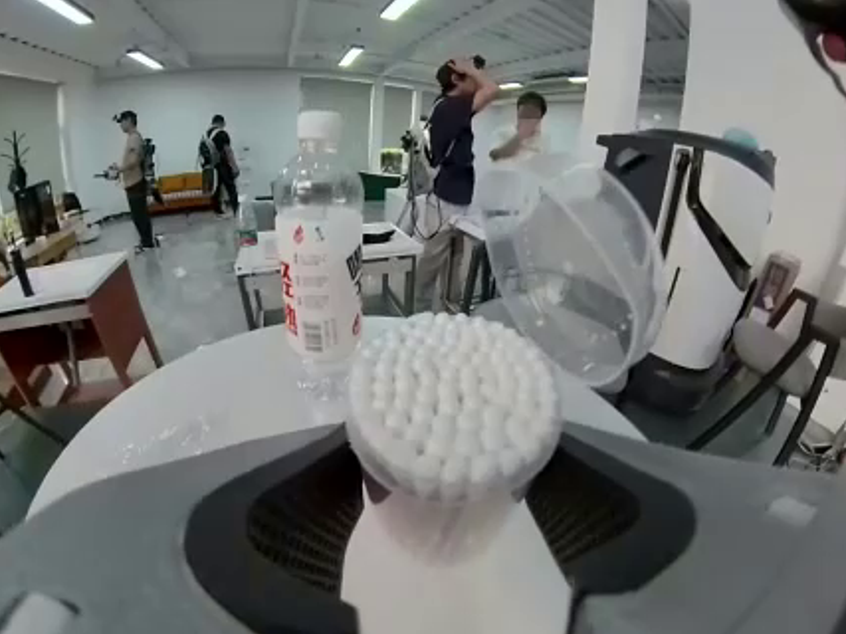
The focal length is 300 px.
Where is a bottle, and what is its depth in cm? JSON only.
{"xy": [317, 191], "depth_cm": 18.3}
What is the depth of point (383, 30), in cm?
358.3
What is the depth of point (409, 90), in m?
5.134
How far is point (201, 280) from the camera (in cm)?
229.3
